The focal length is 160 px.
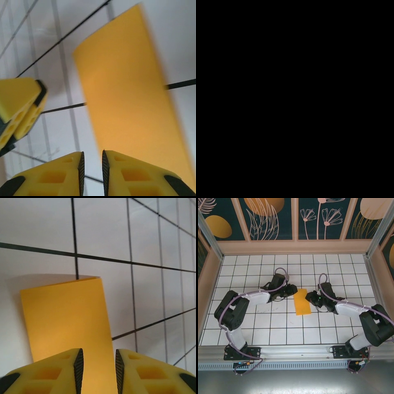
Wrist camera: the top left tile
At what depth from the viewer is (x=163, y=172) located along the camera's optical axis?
66 millimetres

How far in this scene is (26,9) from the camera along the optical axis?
1.049 ft

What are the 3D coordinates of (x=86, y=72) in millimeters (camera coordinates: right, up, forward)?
(-15, 32, 203)

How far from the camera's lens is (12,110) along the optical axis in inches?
4.42

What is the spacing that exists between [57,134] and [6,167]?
454mm

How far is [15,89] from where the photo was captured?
0.120 meters

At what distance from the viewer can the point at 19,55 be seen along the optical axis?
37.2 centimetres

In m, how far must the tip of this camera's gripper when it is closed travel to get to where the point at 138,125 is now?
0.076

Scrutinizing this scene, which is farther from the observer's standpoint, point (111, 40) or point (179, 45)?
point (111, 40)

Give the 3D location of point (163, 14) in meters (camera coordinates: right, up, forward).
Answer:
(0.052, 0.066, 0.130)

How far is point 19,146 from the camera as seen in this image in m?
0.435

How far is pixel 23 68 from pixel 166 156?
336mm

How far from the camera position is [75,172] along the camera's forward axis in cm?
6.6

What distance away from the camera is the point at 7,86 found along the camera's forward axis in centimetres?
11.8

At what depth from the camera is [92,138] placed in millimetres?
206

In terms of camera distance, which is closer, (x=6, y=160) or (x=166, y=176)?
(x=166, y=176)

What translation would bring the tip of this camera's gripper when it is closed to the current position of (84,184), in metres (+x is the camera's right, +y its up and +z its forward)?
(-0.017, -0.088, 0.135)

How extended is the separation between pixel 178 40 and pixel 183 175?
106 mm

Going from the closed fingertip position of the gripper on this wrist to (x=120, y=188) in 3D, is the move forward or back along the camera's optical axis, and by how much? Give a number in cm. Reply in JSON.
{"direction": "back", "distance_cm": 3.7}

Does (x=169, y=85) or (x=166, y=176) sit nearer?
(x=166, y=176)

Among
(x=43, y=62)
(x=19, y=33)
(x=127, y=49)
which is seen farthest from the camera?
(x=19, y=33)

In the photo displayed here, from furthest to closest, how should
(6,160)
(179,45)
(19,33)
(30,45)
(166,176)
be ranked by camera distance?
1. (6,160)
2. (19,33)
3. (30,45)
4. (179,45)
5. (166,176)

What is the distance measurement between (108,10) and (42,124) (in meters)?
0.234

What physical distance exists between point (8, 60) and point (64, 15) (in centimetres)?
29.4

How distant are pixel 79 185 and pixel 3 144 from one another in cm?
9.3

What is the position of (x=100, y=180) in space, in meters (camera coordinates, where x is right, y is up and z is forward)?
(0.003, -0.106, 0.203)

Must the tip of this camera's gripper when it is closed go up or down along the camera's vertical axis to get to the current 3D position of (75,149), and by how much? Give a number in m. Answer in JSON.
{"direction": "down", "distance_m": 0.041}
